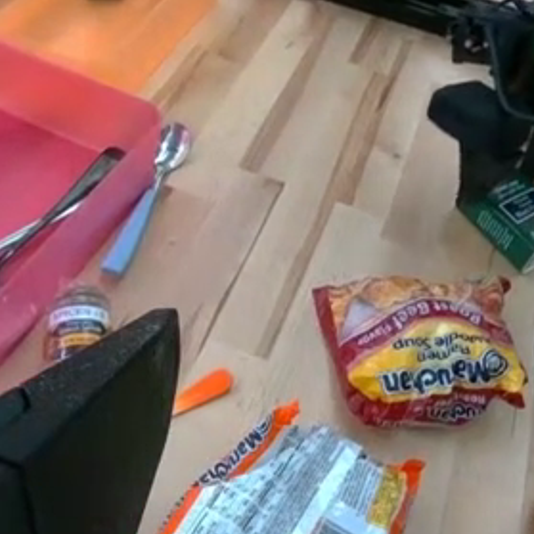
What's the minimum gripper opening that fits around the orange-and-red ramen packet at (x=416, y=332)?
Around 11.4 centimetres, I'd say.

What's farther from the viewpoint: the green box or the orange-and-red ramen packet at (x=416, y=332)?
The green box sits farther back.

